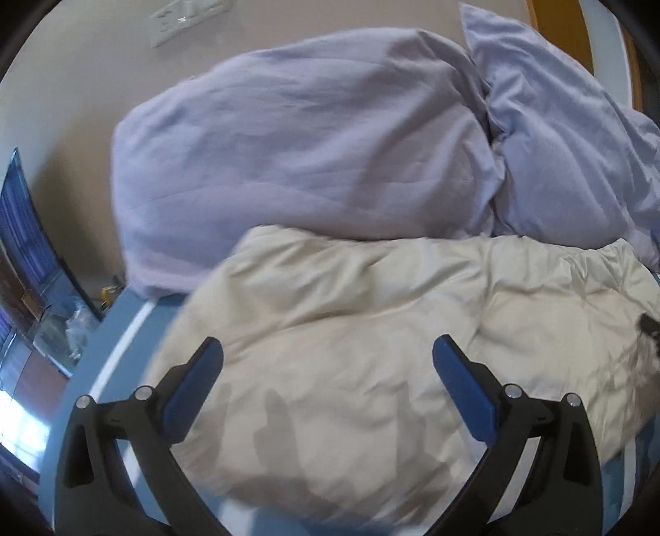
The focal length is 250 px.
Q1. How far into the scene is the spot at [254, 207], counting from the camera?
(A) 95 millimeters
(B) 156 millimeters
(C) 58 millimeters
(D) 256 millimeters
A1. D

Q2. Give the depth of the spot at [185, 106] relative to the camera.
(A) 368 millimeters
(B) 227 millimeters
A2. B

Q3. What's the distance from my viewpoint to the spot at [458, 210]?
(A) 1702 millimeters
(B) 270 millimeters
(C) 498 millimeters
(D) 921 millimeters
A3. B

Q4. closer to camera: the spot at [155, 302] or the spot at [461, 395]?
(A) the spot at [155, 302]
(B) the spot at [461, 395]
A4. B

